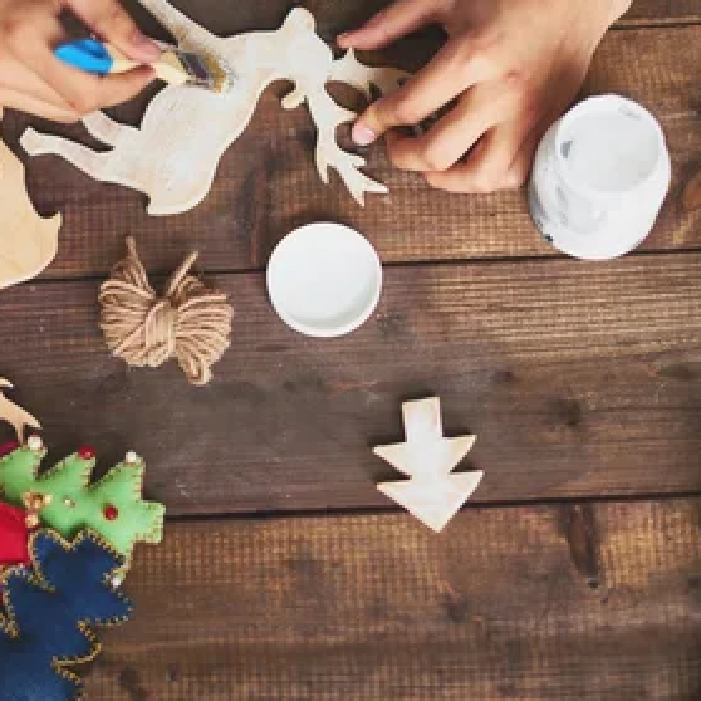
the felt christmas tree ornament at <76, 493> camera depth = 32 inches
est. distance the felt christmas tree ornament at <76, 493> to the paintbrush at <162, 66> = 9 inches
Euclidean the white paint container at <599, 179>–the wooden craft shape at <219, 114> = 8 inches
